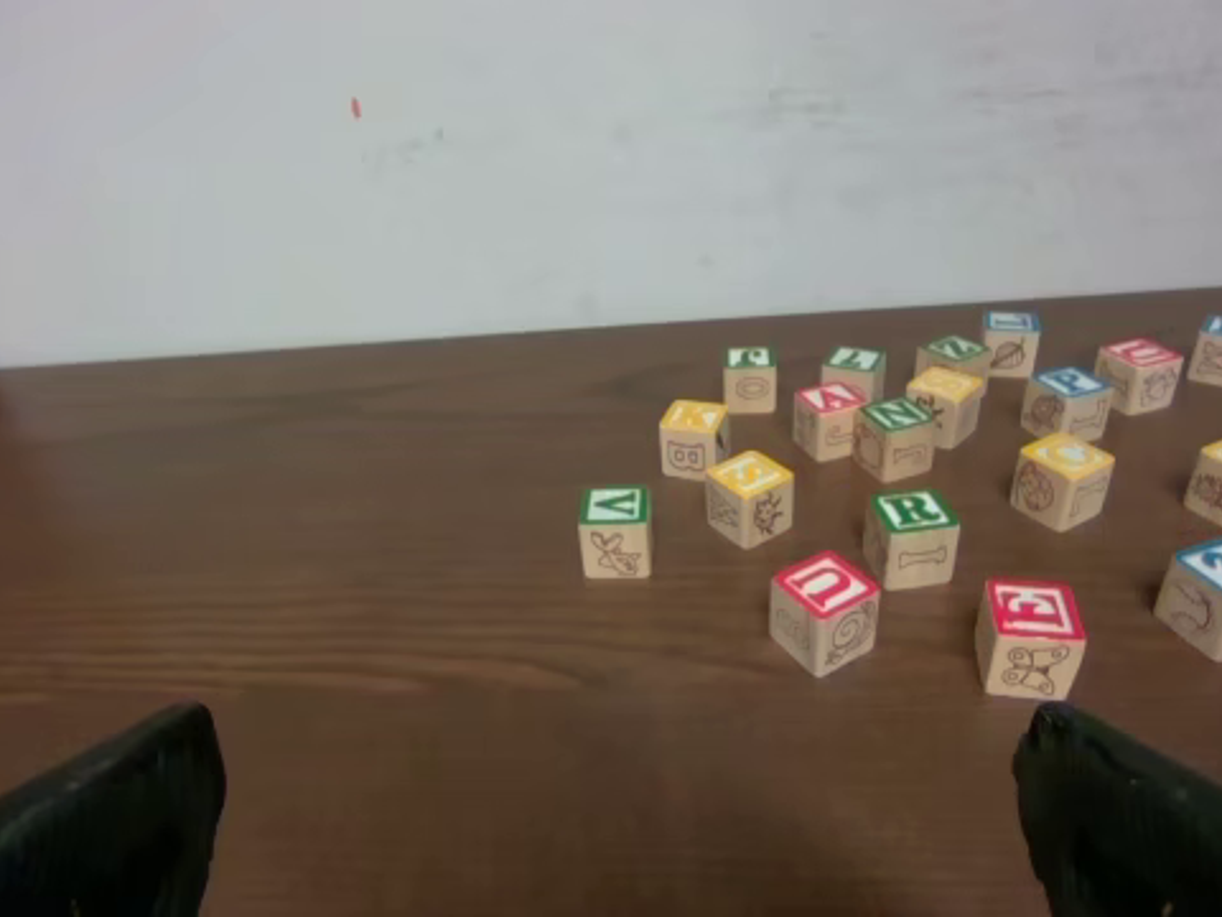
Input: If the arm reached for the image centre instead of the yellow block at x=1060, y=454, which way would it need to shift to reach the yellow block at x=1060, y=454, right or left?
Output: right
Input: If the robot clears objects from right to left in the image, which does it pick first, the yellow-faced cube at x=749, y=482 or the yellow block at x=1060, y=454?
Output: the yellow block
